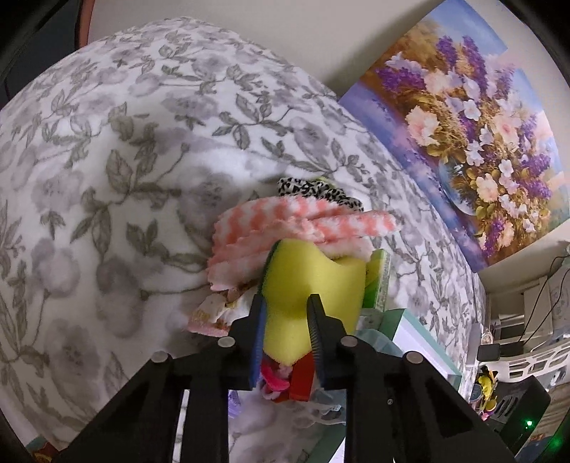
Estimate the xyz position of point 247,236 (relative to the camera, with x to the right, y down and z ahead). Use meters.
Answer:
(-0.027, -0.006, 0.158)

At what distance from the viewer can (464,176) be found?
12.78 inches

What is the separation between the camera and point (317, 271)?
129 millimetres

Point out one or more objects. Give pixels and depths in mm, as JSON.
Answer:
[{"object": "yellow sponge", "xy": [314, 285], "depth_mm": 126}, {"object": "pink-and-white striped cloth", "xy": [285, 228], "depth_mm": 155}, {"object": "black-and-white spotted fabric", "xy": [314, 189], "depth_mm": 215}]

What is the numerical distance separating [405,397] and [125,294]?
0.182 metres

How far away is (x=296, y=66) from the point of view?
34.7cm

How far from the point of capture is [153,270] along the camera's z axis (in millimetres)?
149

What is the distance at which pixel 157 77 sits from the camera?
197 mm

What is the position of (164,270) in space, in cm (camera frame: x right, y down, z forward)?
(-9.4, 2.0, 15.3)

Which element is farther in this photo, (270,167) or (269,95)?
(269,95)

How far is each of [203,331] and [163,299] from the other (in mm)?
42

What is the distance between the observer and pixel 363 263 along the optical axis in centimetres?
18.1

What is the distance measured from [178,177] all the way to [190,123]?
0.252 ft

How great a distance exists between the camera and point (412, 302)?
0.276 metres

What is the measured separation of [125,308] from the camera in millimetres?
130

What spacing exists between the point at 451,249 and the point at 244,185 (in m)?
0.473

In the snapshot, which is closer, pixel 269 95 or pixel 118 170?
pixel 118 170

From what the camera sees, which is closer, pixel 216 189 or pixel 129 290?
pixel 129 290
